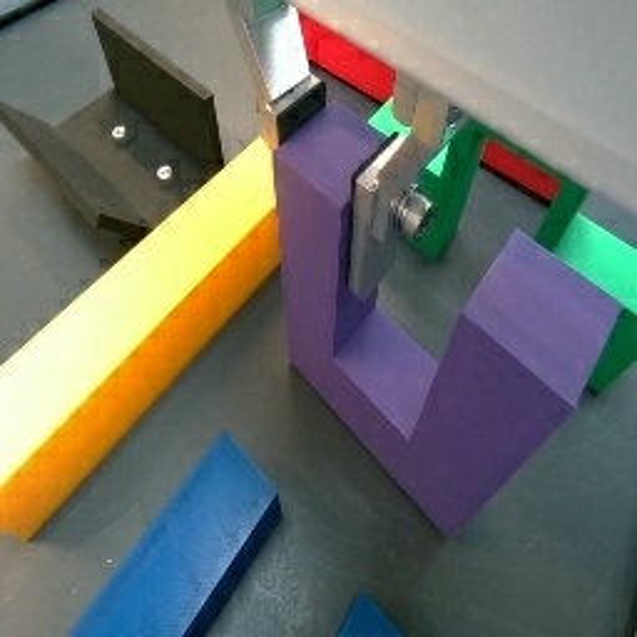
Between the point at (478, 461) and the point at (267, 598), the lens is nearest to the point at (478, 461).
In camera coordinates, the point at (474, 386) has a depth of 0.115 meters.
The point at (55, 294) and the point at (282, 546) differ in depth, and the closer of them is the point at (282, 546).
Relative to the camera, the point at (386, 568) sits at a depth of 0.165 meters.
